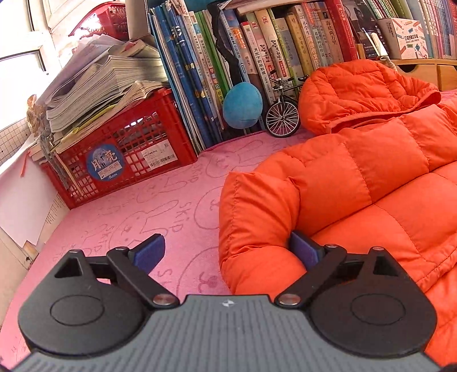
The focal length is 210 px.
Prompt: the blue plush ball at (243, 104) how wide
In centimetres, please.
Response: Best guess: 6.4 cm.

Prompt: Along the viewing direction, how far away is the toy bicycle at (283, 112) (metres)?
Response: I'd estimate 0.337 m.

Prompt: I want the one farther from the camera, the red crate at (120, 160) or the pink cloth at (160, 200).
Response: It's the red crate.

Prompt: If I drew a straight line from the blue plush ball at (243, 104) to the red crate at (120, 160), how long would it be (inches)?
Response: Close to 10.0 in.

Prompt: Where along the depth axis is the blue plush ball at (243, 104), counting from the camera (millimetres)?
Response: About 317 mm from the camera.

